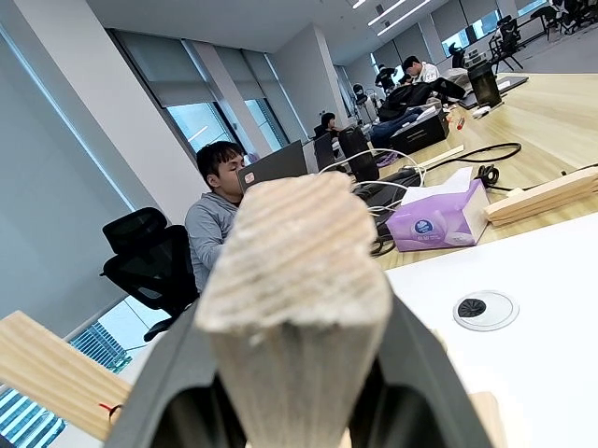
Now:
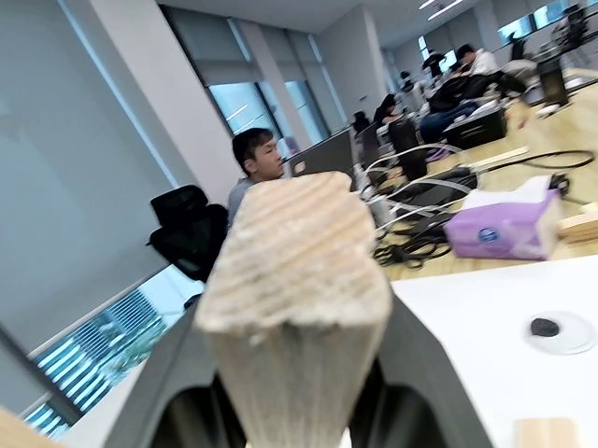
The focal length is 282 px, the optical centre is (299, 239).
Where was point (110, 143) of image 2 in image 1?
[60, 169]
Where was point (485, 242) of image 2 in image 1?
[421, 234]
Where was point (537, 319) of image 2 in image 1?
[466, 300]
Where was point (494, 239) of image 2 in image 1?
[429, 230]
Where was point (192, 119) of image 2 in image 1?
[147, 139]
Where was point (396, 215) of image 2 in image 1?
hidden
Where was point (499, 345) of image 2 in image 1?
[433, 329]
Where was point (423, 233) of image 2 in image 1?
hidden
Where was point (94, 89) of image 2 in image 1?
[40, 115]
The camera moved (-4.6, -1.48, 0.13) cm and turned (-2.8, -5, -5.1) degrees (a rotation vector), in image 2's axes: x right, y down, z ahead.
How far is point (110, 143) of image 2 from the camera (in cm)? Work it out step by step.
In image 1: (60, 169)
Lens distortion: small
Without the rotation = (60, 169) rotated by (2.8, 5, 5.1) degrees = (104, 140)
Disparity in x = 104 − 110 = -6 px, too small to triangulate
Depth ≈ 165.9 cm
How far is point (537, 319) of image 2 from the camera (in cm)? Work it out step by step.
In image 1: (466, 300)
Lens distortion: small
Without the rotation = (466, 300) rotated by (2.8, 5, 5.1) degrees = (493, 305)
Disparity in x = 493 − 537 = -44 px
Pixels from centre = 493 − 299 = 194 px
Depth = (focal length × move right − pixels from centre × move ahead) / disparity = (282 × (-4.6) − 194 × 0.13) / (-44) = (-1297.2 − 25.22) / (-44) = -1322.42 / (-44) = 30.1 cm
